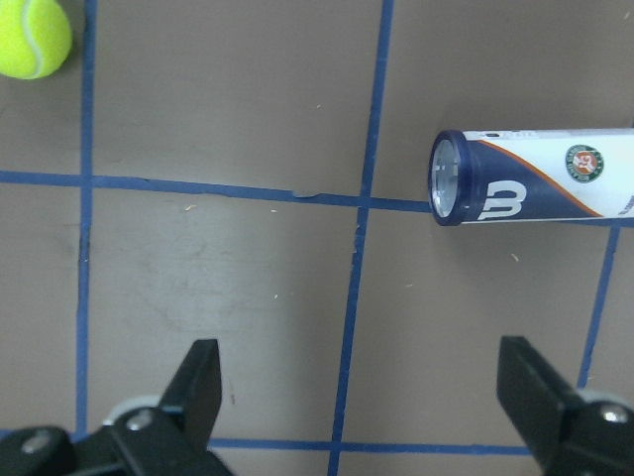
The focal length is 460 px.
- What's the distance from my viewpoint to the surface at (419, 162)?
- 16.1 in
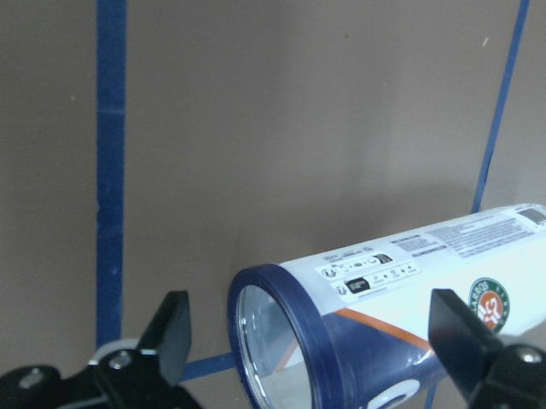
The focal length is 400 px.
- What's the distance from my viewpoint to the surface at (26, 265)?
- 5.8 in
